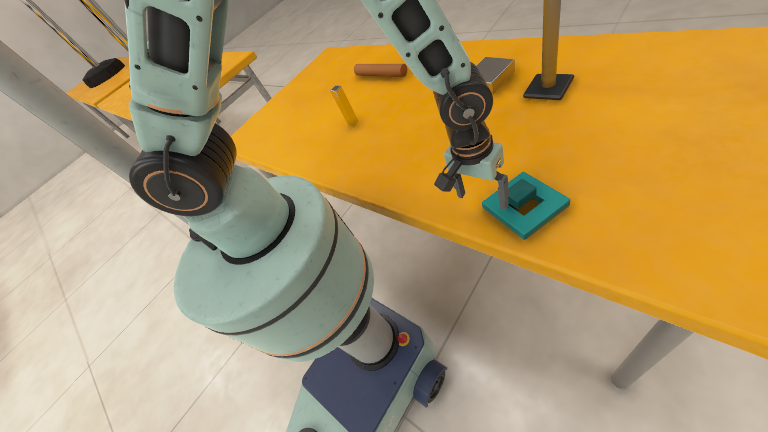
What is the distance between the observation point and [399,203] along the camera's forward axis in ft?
2.574

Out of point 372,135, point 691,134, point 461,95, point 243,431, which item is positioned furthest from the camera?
point 243,431

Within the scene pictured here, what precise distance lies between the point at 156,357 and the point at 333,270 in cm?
178.5

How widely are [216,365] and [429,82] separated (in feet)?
5.740

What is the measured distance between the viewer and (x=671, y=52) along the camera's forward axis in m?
0.770

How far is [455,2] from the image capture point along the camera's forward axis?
3.220 m

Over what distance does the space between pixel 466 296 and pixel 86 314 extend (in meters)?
2.640

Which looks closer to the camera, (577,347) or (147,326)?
(577,347)

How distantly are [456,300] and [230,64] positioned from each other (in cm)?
202.8

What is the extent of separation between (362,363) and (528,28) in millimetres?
2687

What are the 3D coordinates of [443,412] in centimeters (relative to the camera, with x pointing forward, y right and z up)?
(112.1, 21.3, -70.5)

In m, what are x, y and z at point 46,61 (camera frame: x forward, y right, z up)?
(4.079, -4.406, 2.017)

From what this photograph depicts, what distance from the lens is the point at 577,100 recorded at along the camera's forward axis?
0.784 m

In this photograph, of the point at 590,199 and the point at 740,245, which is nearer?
the point at 740,245

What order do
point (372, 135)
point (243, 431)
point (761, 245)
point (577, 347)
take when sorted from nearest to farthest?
point (761, 245) < point (372, 135) < point (577, 347) < point (243, 431)

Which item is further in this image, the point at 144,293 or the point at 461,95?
the point at 144,293

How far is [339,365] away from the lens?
1108 mm

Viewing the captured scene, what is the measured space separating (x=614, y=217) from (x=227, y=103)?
2257 millimetres

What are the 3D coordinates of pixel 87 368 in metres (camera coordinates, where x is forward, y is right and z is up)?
(1.888, -1.791, -0.921)

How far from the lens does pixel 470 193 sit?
2.380 ft

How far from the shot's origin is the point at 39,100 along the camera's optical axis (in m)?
0.440

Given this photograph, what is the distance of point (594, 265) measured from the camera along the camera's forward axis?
0.538m

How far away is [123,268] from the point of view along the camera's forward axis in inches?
94.71
